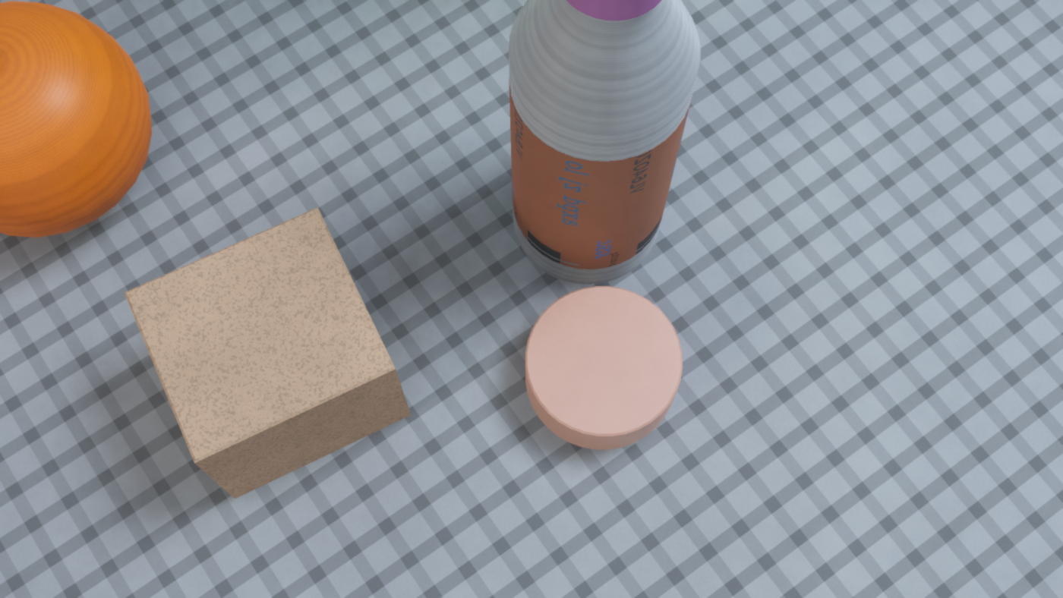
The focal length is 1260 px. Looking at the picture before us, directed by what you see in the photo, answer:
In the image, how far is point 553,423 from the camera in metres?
0.421

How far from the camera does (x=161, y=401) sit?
1.432 ft

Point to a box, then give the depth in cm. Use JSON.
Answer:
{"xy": [268, 354], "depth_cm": 38.3}

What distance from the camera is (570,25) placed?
12.68 inches

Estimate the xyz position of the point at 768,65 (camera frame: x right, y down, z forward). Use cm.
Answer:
(9.1, -9.0, 48.3)

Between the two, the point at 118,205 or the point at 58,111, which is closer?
the point at 58,111

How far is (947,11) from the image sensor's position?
0.491m

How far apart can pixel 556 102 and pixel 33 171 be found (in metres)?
0.177

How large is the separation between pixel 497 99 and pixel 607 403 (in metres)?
0.132

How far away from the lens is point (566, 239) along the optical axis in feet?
1.365

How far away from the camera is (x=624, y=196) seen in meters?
0.384

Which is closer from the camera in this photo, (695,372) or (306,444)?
(306,444)

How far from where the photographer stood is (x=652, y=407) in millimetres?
415

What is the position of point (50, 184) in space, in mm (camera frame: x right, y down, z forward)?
(-155, -37, 406)

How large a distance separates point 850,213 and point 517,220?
12.4cm

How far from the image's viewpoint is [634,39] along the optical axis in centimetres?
32.2

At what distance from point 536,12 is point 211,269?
135 mm

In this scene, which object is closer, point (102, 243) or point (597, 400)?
point (597, 400)
